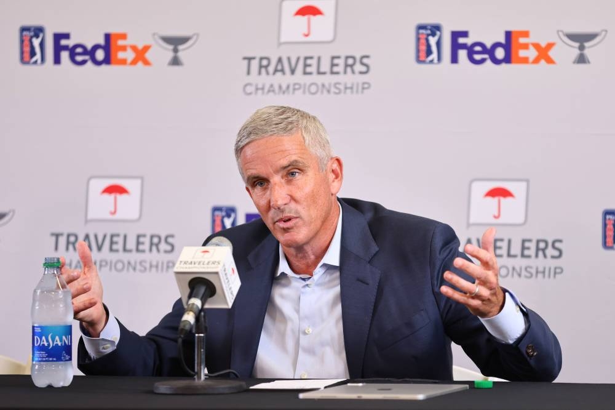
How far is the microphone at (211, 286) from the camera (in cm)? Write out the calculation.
Edges: (184, 246), (184, 335)
Physical span across the view ≈ 15.0 cm
Span in pixels = 335 - 246 = 89 px
Focal length ≈ 3570 px
Depth = focal length * physical span / span in pixels = 3570 * 15.0 / 89 = 601.7 cm
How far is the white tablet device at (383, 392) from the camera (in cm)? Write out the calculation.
Edges: (309, 391), (459, 391)
Physical span across the view ≈ 25.1 cm
Span in pixels = 459 - 309 = 150 px
Depth = focal length * physical span / span in pixels = 3570 * 25.1 / 150 = 597.4 cm
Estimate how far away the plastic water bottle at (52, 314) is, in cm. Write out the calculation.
Edges: (53, 257), (52, 387)
Physical span across the view ≈ 22.3 cm
Span in pixels = sqrt((53 - 52)^2 + (387 - 257)^2) = 130 px
Depth = focal length * physical span / span in pixels = 3570 * 22.3 / 130 = 612.4 cm
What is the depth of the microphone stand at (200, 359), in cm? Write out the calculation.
Edges: (153, 386), (247, 386)
Physical span across the view ≈ 15.9 cm
Span in pixels = 247 - 153 = 94 px
Depth = focal length * physical span / span in pixels = 3570 * 15.9 / 94 = 603.9 cm
